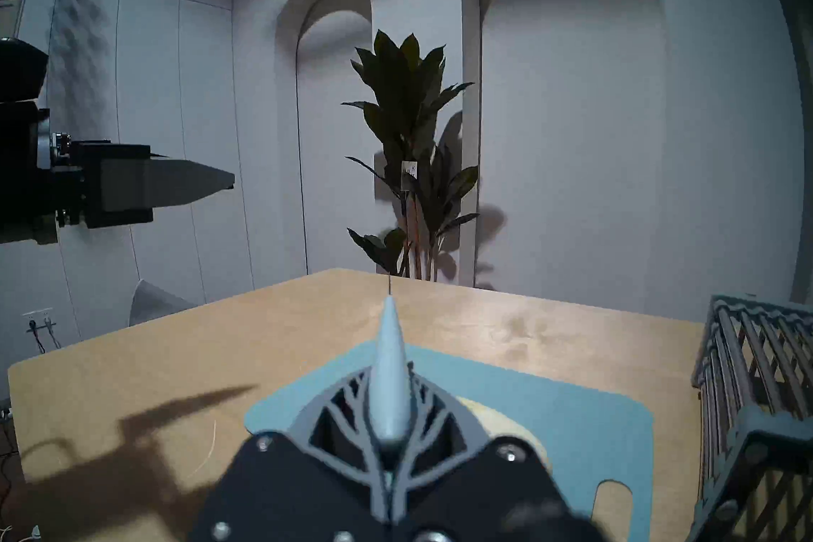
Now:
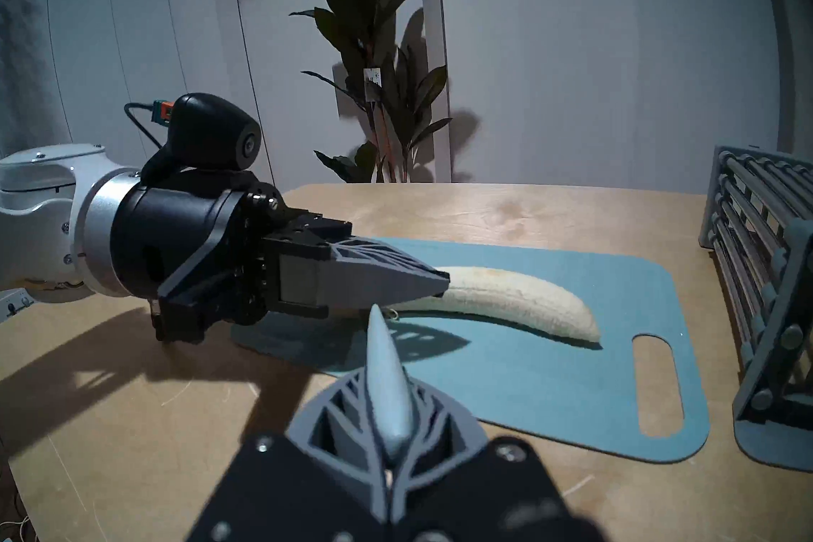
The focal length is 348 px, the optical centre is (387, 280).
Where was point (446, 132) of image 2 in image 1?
[473, 225]
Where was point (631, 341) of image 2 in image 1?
[597, 486]
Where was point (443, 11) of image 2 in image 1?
[481, 116]
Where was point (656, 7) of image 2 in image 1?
[684, 121]
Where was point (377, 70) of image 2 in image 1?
[414, 163]
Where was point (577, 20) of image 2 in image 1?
[607, 132]
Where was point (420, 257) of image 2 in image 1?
[423, 369]
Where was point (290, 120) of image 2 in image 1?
[329, 196]
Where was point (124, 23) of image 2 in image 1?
[189, 82]
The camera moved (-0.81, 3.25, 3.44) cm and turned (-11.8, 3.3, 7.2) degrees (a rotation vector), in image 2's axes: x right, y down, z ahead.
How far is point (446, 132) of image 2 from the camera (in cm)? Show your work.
Same point in image 1: (473, 225)
Lens distortion: small
With the camera's turn undone = (473, 225) rotated by (11.8, -3.3, -7.2) degrees = (444, 139)
Disparity in y = 139 - 132 = 7 px, too small to triangulate
Depth by eye ≈ 159.2 cm
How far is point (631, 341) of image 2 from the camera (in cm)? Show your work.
Same point in image 1: (597, 486)
Lens distortion: too large to triangulate
Depth by eye ≈ 17.8 cm
